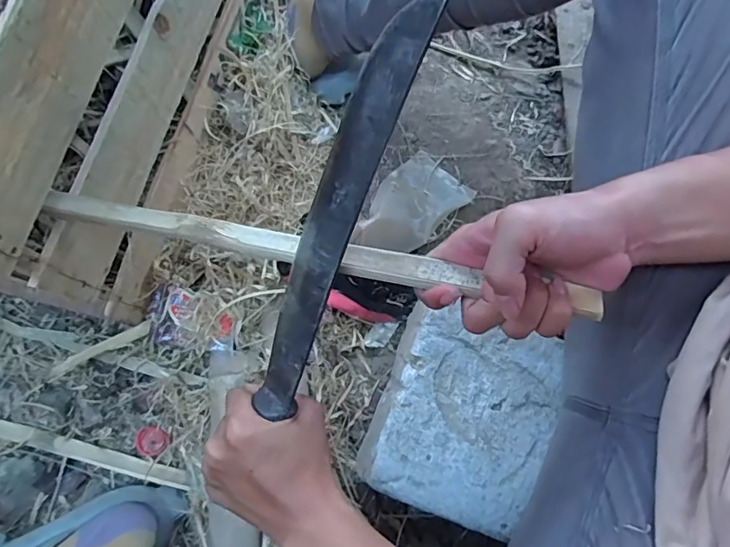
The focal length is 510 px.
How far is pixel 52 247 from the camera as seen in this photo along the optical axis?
383 millimetres

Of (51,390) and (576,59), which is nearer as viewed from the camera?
(51,390)

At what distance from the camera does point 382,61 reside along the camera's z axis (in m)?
0.274

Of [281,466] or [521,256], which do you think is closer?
[521,256]

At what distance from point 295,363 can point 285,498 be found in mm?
93

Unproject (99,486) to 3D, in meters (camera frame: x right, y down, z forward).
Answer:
(-0.293, 0.236, 0.560)

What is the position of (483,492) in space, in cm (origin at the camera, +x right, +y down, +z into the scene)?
(10.7, 19.6, 45.4)

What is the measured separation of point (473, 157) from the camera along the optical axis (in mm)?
646

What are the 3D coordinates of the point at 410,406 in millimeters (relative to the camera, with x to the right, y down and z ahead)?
(41, 121, 462)

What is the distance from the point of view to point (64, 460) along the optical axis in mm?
554

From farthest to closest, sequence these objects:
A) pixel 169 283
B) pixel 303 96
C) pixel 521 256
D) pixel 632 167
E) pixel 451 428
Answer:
pixel 303 96
pixel 169 283
pixel 451 428
pixel 632 167
pixel 521 256

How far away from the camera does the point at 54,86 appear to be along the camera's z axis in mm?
337

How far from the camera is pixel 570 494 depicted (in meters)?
0.338

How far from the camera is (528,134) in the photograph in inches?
25.77

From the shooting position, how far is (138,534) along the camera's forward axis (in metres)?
0.499

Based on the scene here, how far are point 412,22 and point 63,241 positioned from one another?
307mm

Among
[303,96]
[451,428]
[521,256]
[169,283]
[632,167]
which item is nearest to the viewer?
[521,256]

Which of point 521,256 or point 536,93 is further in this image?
point 536,93

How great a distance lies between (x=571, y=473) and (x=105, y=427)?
1.600 ft

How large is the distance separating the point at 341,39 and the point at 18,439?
1.841 feet

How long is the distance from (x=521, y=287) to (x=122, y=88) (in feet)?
1.179

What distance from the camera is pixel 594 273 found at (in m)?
0.302

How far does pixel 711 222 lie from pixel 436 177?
14.35 inches
